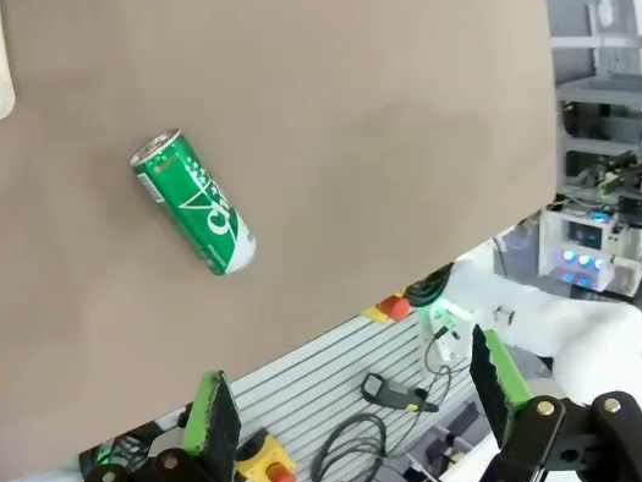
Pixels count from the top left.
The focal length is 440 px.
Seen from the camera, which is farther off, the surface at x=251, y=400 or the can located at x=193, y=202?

The surface at x=251, y=400.

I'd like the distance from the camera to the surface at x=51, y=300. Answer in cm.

34.4cm.

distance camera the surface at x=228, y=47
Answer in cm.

38.1cm.

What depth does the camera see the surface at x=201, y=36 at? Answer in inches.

14.3in.

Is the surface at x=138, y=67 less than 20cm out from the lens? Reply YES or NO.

NO.

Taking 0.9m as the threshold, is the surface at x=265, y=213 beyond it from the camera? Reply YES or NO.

NO.

